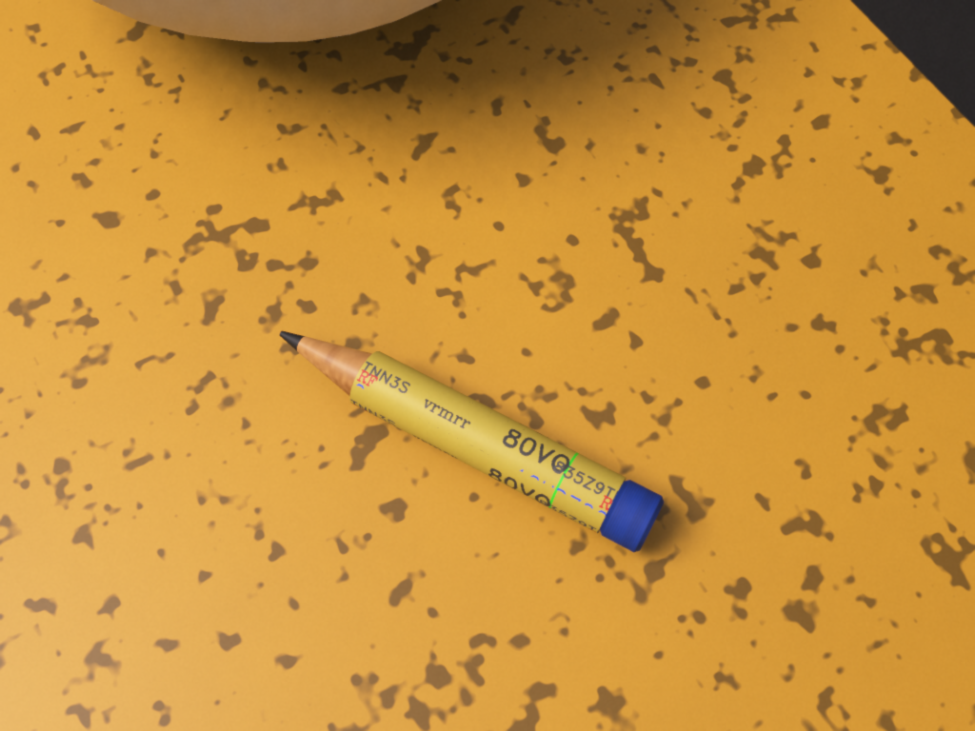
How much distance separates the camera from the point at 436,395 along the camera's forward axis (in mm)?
229

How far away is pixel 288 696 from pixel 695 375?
0.121 metres

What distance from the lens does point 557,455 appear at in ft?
0.732

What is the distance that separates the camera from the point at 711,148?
276mm

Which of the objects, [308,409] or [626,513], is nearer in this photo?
[626,513]

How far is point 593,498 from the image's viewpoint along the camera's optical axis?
21.9cm

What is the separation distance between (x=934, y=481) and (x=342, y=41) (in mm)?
200

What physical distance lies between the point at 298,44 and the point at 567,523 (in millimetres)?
162

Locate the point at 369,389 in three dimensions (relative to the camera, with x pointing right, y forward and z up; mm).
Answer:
(-27, 231, -6)

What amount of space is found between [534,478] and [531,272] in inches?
2.42

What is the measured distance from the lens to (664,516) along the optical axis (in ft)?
0.759

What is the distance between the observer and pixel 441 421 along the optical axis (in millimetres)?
227

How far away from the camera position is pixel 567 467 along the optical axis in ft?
0.727

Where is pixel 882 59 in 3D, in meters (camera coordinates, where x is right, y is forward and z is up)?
(0.114, 0.290, 0.089)

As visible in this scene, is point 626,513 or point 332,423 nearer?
point 626,513

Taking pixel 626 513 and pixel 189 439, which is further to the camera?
pixel 189 439

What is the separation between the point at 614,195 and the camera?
26.9cm

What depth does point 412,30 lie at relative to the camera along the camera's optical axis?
0.965 ft

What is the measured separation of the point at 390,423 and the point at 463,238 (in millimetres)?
58

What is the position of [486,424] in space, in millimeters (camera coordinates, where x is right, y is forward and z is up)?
(0, 226, -13)

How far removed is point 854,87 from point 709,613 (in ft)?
0.520
